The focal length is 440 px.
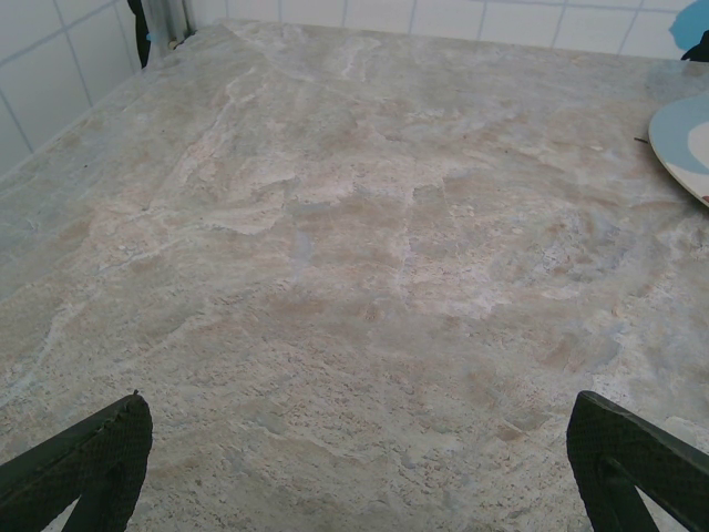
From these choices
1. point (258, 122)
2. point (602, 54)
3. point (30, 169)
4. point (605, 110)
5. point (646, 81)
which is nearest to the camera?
point (30, 169)

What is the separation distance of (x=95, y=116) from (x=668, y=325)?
0.359 meters

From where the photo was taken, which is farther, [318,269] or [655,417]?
[318,269]

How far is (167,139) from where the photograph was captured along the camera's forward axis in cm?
28.1

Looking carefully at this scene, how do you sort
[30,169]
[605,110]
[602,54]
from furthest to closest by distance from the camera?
1. [602,54]
2. [605,110]
3. [30,169]

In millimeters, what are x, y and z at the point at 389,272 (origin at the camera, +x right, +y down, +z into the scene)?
(17, 2, 202)

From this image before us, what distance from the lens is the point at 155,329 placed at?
0.174m

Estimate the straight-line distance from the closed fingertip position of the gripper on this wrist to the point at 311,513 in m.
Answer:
0.054

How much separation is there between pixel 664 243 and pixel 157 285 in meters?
0.252

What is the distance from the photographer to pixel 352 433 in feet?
0.481

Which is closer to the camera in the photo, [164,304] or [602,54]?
[164,304]

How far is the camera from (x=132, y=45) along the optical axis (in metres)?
0.436

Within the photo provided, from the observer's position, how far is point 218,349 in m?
0.168

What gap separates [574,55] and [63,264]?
0.470 meters

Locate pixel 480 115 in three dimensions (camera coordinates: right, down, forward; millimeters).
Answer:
(95, -113, 322)

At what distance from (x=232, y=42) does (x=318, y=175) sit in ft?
0.810

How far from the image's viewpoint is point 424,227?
0.226 m

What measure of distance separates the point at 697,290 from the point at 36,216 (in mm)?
328

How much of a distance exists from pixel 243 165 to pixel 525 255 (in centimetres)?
16.8

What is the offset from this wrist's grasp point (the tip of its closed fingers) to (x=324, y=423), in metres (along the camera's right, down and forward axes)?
(-0.011, 0.021, 0.053)

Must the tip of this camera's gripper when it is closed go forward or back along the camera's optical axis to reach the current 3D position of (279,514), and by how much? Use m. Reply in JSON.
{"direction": "forward", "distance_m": 0.033}

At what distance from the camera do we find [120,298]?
0.185 meters

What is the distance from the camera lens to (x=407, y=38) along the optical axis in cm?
44.4

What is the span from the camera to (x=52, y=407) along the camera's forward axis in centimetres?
14.9

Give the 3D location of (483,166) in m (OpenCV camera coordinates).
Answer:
(0.081, -0.063, 0.271)

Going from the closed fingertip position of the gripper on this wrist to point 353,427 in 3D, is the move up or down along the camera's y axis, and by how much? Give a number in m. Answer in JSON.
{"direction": "down", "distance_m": 0.021}

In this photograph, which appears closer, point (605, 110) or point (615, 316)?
point (615, 316)
